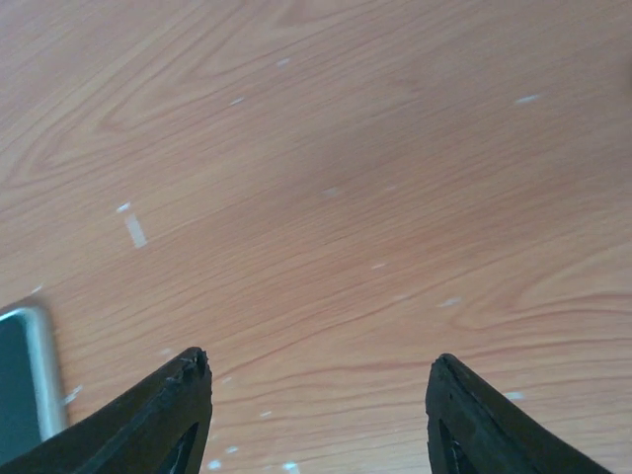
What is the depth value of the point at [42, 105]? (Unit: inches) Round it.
11

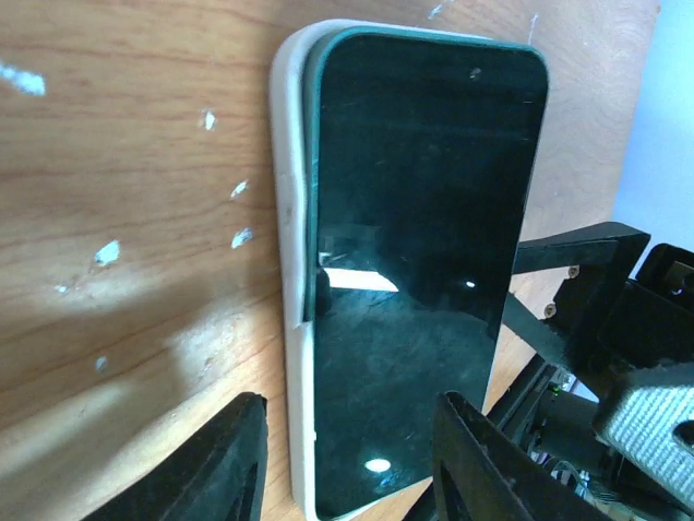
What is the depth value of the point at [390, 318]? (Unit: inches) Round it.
5

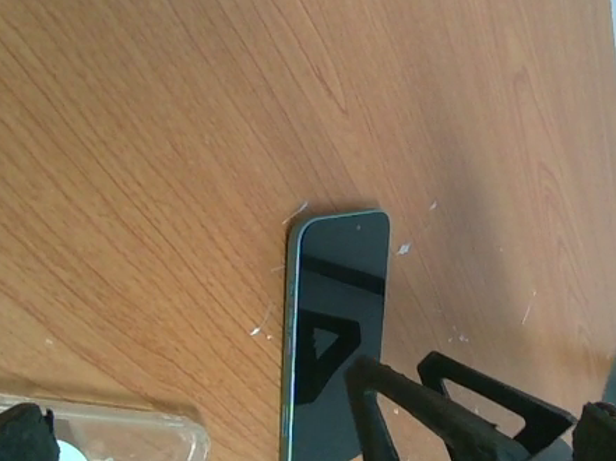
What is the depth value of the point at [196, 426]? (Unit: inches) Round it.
9

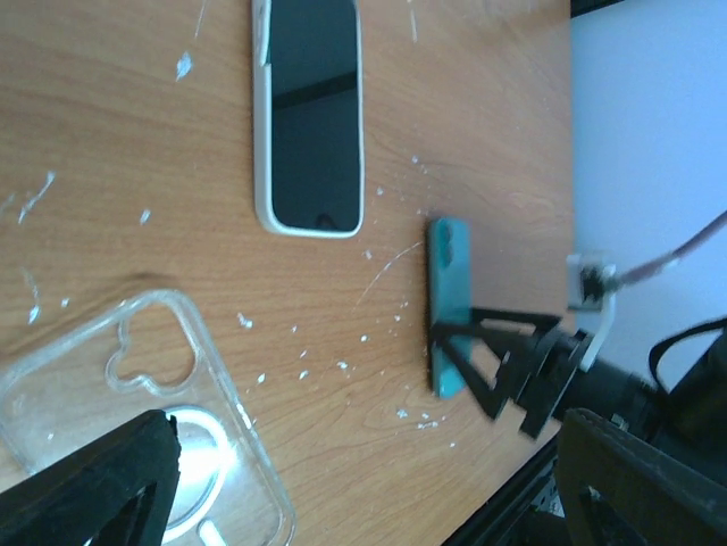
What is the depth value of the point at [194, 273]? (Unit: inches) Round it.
8

